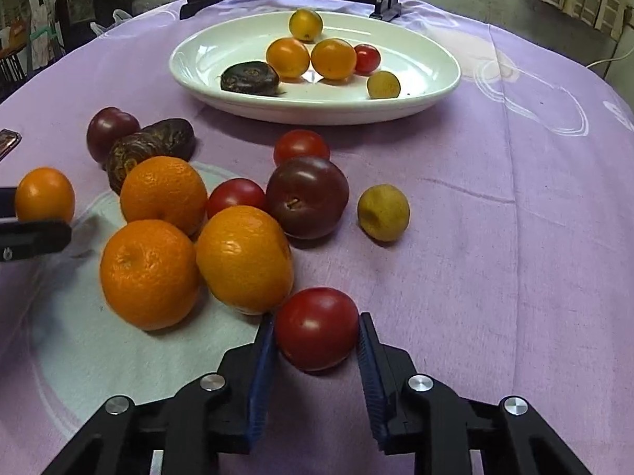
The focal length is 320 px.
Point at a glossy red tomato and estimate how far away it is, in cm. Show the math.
Pixel: (317, 328)
Endpoints: (274, 329), (358, 329)
Size in the image = 358 − 274 = 84 px
Real size ≈ 3.0 cm
Depth = focal length × real size ÷ size in the image = 320 × 3.0 ÷ 84 = 11.4 cm
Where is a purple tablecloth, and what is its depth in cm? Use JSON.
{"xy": [525, 251], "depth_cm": 15.8}
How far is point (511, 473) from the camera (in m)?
0.05
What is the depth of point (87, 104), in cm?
25.0
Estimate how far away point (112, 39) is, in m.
0.36
